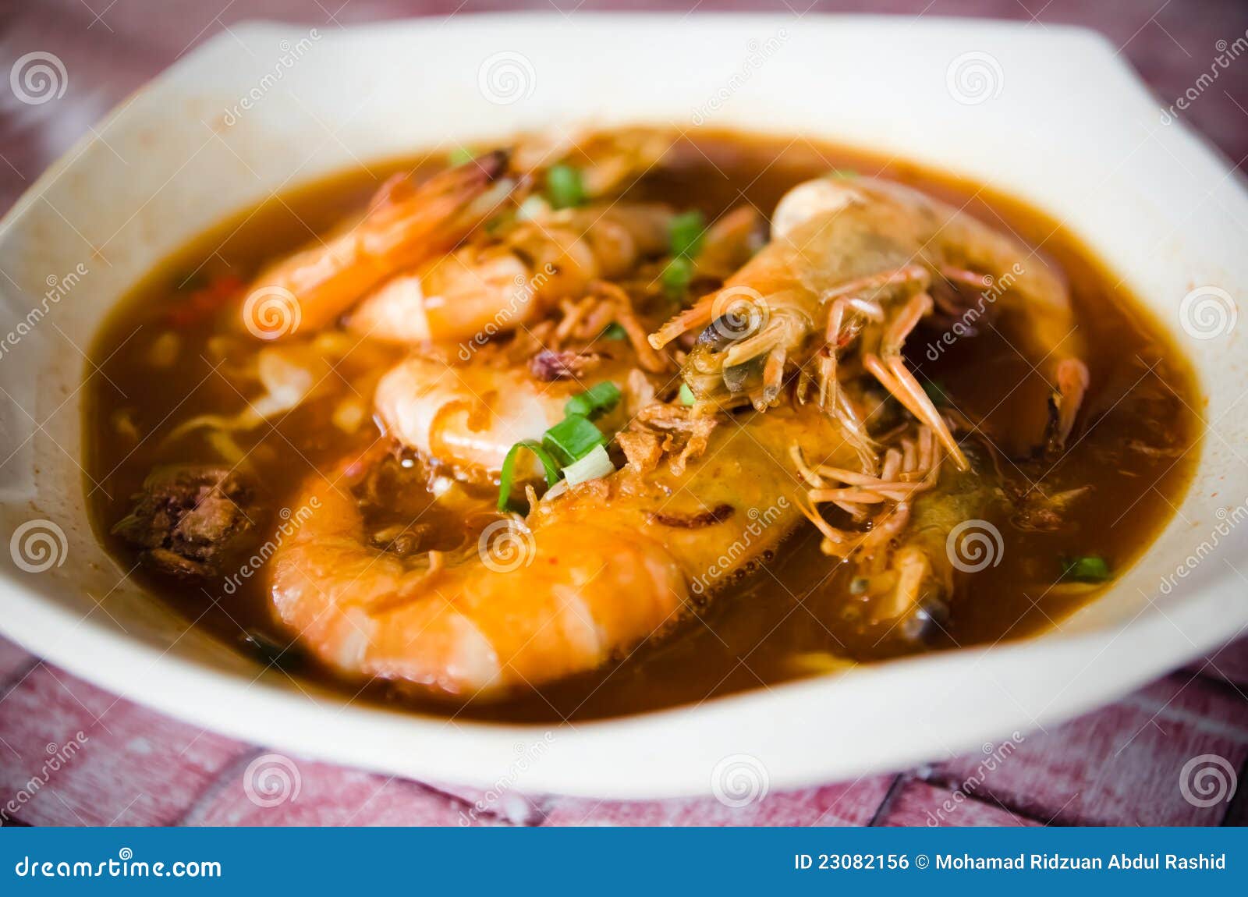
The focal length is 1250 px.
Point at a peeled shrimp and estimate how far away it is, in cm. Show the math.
Position in the image: (544, 566)
Endpoints: (295, 632), (849, 457)
Size in pixels = √((849 - 295)² + (632 - 457)²) = 581 px
Real size ≈ 7.7 cm
Depth = focal length · real size / size in pixels = 1250 · 7.7 / 581 = 16.6 cm
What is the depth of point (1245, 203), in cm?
19.2
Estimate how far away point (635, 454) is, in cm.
17.3
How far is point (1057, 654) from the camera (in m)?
0.14
